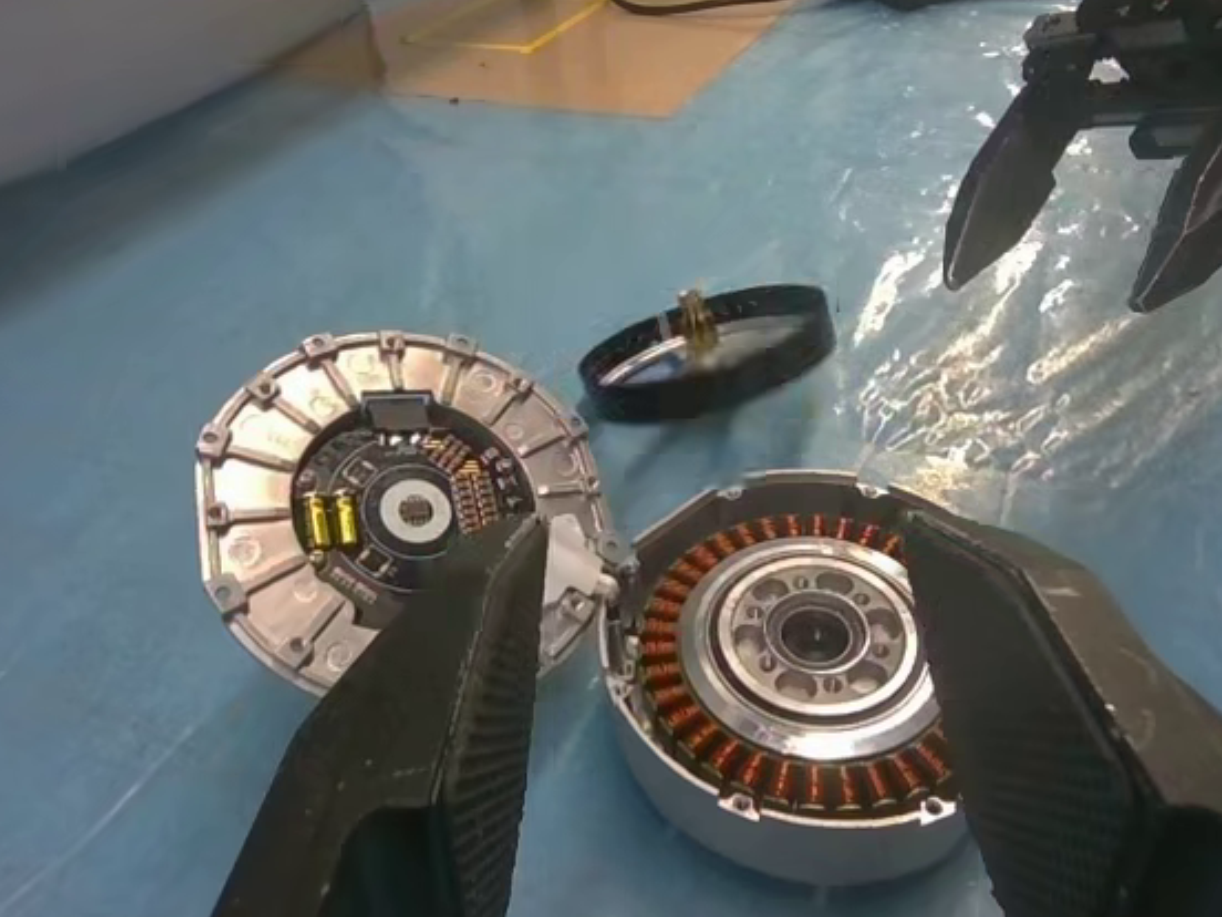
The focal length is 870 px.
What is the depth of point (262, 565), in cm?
17.7
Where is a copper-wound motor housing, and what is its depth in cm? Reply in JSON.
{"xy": [773, 703], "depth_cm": 18.0}
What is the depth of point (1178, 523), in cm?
25.6
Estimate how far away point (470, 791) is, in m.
0.067
